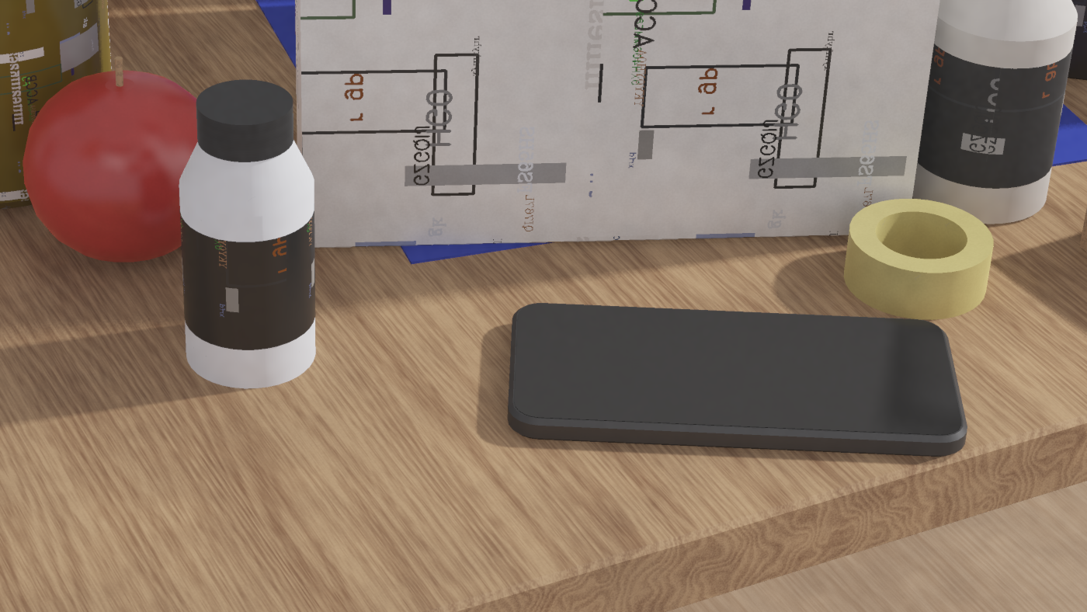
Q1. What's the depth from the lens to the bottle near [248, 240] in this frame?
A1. 0.781 m

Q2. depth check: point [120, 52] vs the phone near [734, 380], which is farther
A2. Point [120, 52]

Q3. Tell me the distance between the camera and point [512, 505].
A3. 0.765 m

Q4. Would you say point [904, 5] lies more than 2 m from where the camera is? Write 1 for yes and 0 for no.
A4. 0

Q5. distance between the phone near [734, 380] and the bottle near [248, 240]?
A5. 0.163 m

